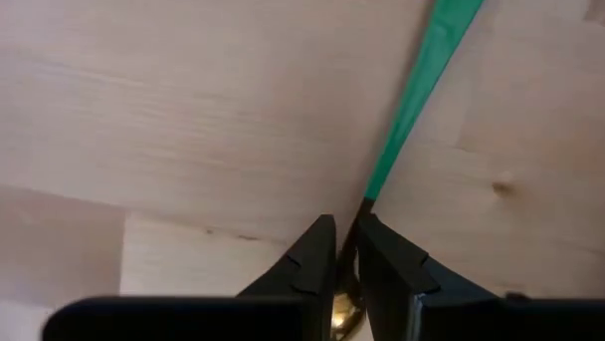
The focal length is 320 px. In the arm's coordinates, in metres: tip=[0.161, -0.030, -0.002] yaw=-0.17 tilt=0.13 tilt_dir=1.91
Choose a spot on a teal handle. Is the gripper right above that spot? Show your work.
Teal handle: pixel (432, 64)
Going straight down, the gripper lands at: (348, 220)
Error right in the image ≈ 0.025 m
Error up in the image ≈ 0.053 m
Image right, in the arm's axes = (cos(yaw), sin(yaw)) = (cos(-0.17), sin(-0.17)) = (0.986, -0.169)
Image up, in the arm's axes = (-sin(yaw), cos(yaw)) = (0.169, 0.986)
Move = error right × image right + error up × image up = 0.025 × (0.986, -0.169) + 0.053 × (0.169, 0.986) = (0.034, 0.048) m
Target = tip + move = (0.161, -0.030) + (0.034, 0.048) = (0.195, 0.018) m
Distance to move = √(0.034² + 0.048²) = 0.059 m
Lined up (within 0.02 m)? 0.059 ≥ 0.02, so no
